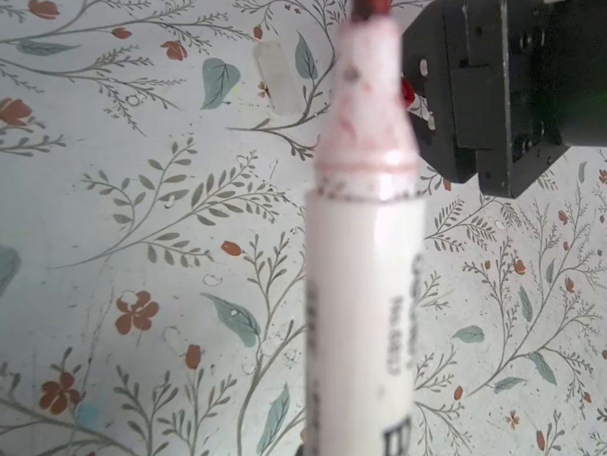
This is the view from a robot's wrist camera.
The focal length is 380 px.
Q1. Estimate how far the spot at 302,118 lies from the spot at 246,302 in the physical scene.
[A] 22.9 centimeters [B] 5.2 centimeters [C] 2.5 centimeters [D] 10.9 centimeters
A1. [D]

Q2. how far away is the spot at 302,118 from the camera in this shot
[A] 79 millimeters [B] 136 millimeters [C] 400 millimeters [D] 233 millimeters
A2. [D]

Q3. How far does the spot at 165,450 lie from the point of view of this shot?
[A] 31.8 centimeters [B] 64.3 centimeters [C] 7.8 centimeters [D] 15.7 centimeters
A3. [D]

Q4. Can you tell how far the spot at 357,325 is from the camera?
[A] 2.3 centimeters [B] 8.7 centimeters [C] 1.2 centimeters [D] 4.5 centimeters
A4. [D]

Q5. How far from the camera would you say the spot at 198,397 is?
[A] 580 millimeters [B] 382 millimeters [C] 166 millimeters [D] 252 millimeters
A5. [C]

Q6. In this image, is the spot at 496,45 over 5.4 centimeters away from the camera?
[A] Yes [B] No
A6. [A]

